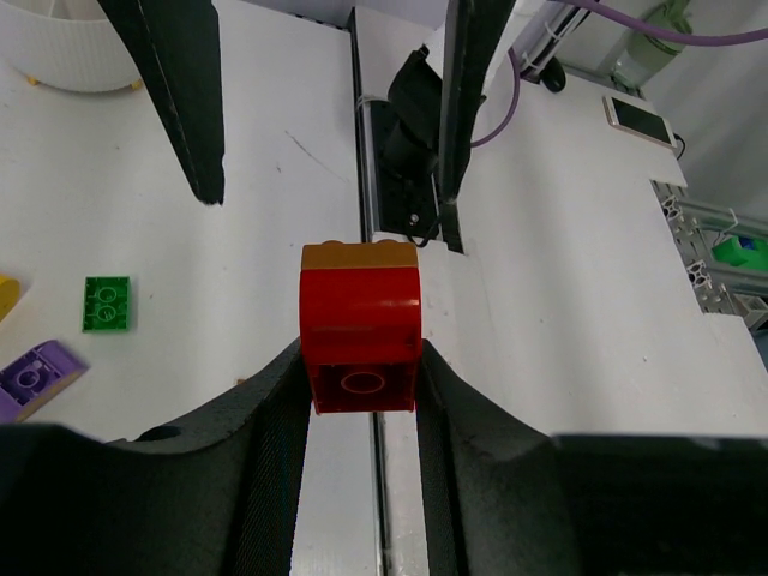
Direction check: does moving the red lego at <361, 288> to the purple brick at <33, 378> mean going left or right in the image?
left
Where is the red lego at <361, 288> vertically in the frame compared to the purple brick at <33, 378>, up or down?
up
Compared with 6cm, is the red lego at <361, 288> wider? Yes or no?
no
The purple brick at <33, 378> is staying where it is; to get the red lego at <361, 288> there, must it go farther from the camera or closer to it?
farther
